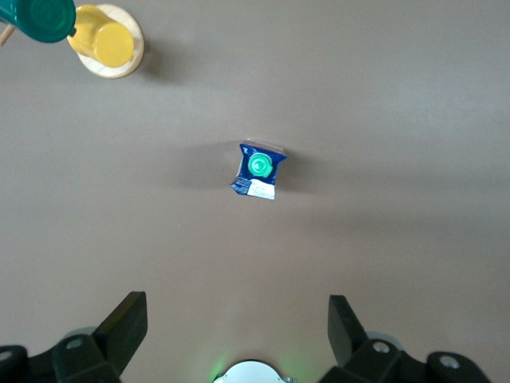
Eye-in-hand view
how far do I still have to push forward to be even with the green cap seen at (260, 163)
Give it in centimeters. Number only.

28.4

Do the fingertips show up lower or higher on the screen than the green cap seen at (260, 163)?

lower

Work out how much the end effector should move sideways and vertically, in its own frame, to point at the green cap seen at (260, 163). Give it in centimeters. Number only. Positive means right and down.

1.5, -8.3

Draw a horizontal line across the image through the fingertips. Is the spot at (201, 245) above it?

yes

